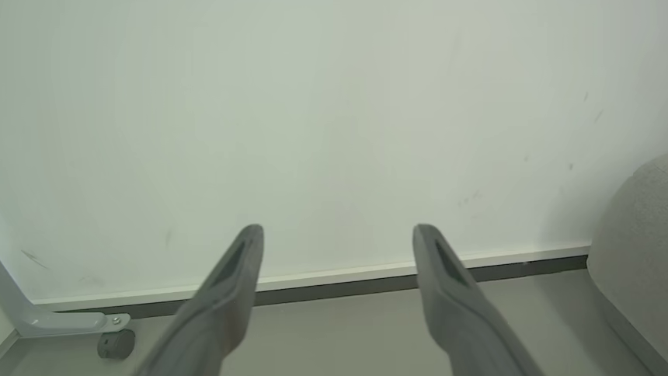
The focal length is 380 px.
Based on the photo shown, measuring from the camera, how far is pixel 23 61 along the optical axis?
0.549 m

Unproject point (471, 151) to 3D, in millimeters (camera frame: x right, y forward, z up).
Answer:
(240, 666, 63)

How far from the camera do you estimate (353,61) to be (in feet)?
1.936

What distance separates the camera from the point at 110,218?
2.181ft

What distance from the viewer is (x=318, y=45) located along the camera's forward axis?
0.577 meters

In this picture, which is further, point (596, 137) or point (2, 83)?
point (596, 137)

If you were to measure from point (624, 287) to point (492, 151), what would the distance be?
294 mm

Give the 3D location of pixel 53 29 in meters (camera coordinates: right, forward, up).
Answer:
(-0.391, 0.536, 0.222)

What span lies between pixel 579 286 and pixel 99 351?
92.5cm

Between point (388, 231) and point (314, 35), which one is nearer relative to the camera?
point (314, 35)

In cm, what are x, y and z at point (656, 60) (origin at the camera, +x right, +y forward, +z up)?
(53.3, 62.1, 21.2)

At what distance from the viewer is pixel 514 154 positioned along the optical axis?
2.213 ft

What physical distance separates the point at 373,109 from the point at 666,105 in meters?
0.521

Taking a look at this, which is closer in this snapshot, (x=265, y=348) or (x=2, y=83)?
(x=2, y=83)

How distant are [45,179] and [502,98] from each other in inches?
30.19

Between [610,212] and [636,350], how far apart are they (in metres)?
0.223

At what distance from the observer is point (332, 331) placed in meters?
0.714

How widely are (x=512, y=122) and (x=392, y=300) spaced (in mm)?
408

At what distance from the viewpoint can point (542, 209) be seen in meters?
0.728

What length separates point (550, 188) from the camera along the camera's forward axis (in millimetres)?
709

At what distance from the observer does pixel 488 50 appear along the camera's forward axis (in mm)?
597
